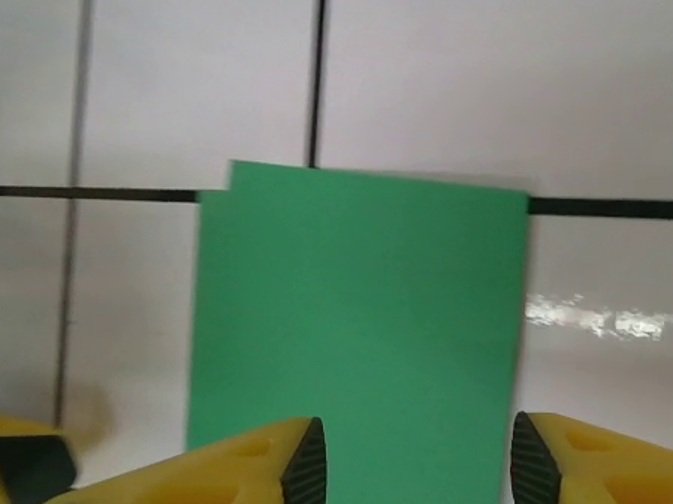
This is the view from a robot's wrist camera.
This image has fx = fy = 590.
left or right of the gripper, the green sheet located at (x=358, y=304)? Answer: Going by the photo, left.
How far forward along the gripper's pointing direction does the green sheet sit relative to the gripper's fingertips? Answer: 56 mm forward.
